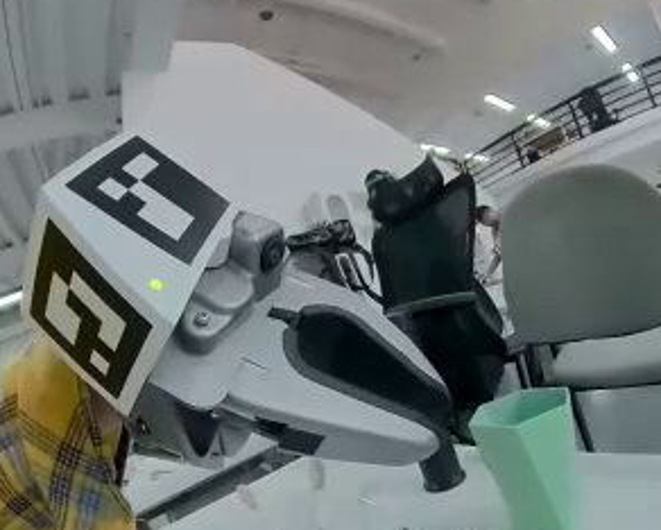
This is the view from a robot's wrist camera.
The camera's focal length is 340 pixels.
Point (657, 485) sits 12.1 cm from the camera.
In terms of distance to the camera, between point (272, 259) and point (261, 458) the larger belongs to point (261, 458).
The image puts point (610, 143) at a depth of 410.9 cm.
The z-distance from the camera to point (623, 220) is 39.2 cm.
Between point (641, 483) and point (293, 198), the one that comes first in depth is point (641, 483).
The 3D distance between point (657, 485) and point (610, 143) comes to 591.2 cm.
